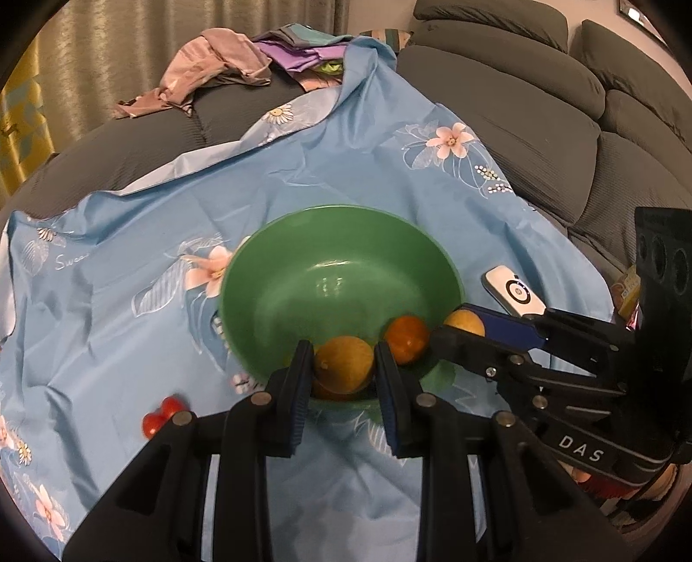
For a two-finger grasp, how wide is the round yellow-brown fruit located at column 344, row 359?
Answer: 24 mm.
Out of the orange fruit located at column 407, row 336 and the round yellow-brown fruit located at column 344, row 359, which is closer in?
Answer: The round yellow-brown fruit.
